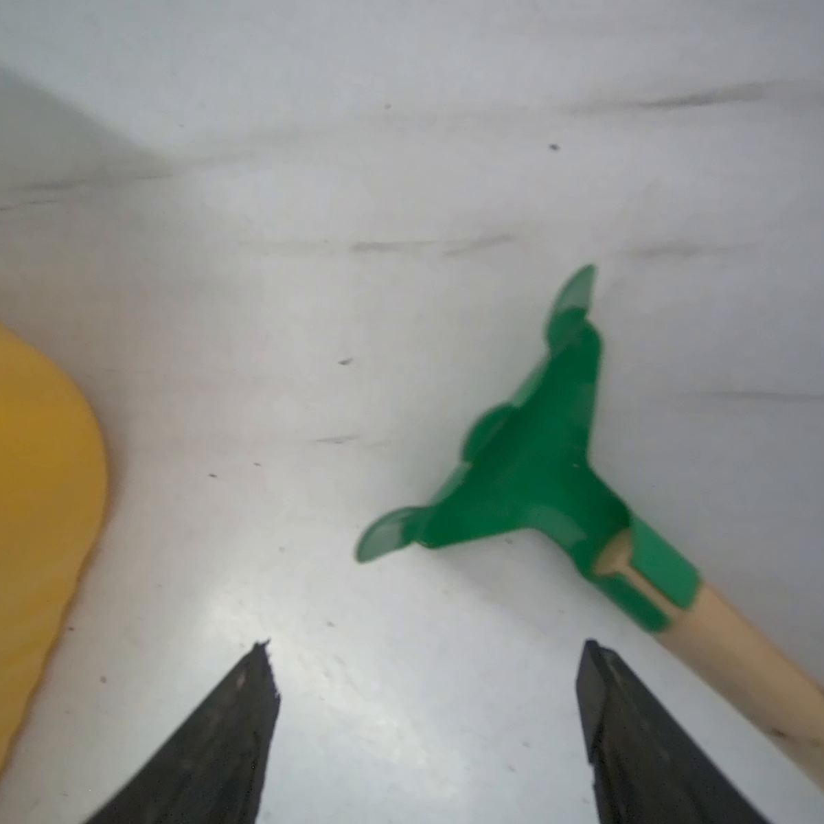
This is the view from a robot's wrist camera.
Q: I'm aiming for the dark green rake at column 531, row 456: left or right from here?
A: Right
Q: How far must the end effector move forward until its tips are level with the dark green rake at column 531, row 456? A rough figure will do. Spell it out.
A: Forty-one millimetres
